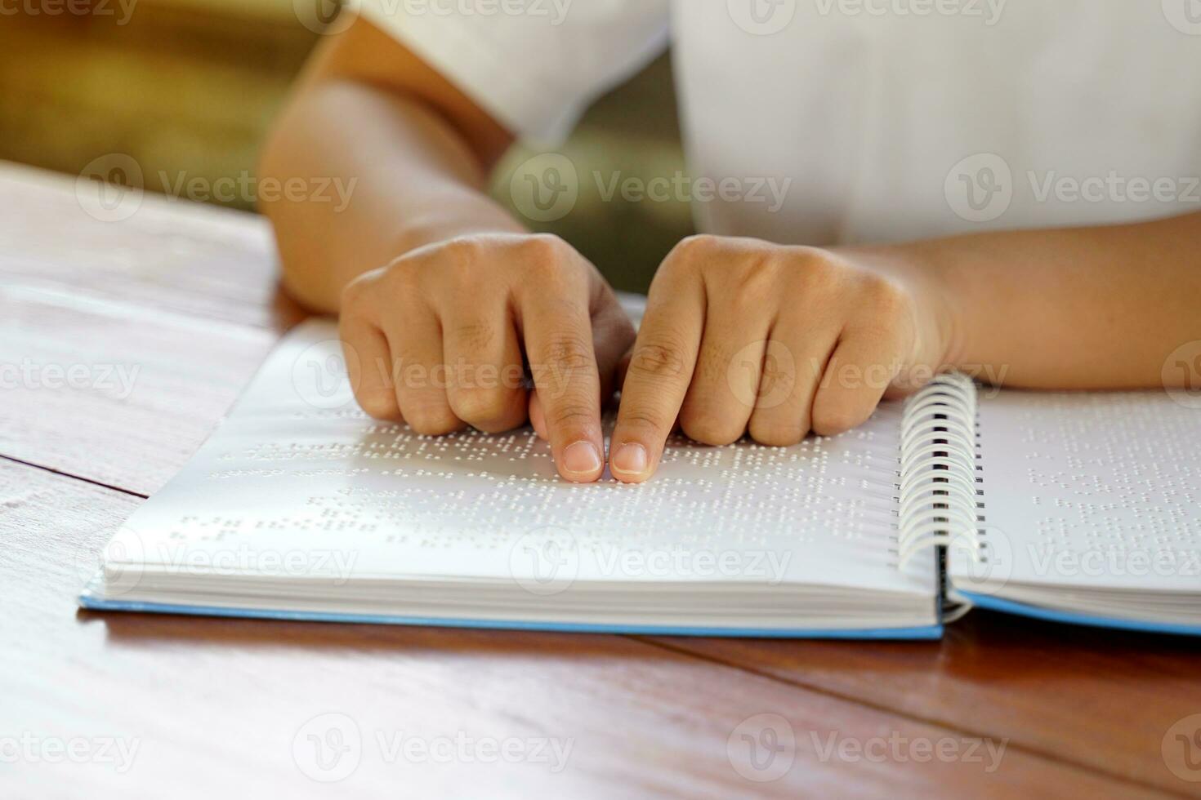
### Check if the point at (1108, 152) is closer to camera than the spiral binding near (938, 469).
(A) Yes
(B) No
(B) No

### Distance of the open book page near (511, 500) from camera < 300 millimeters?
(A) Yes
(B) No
(B) No

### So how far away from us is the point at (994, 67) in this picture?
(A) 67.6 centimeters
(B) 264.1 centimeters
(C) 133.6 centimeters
(A) 67.6 centimeters

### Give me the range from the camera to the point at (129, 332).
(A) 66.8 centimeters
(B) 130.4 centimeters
(A) 66.8 centimeters

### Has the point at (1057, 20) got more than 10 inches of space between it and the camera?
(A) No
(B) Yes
(B) Yes

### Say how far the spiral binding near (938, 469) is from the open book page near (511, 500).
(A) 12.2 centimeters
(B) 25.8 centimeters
(A) 12.2 centimeters

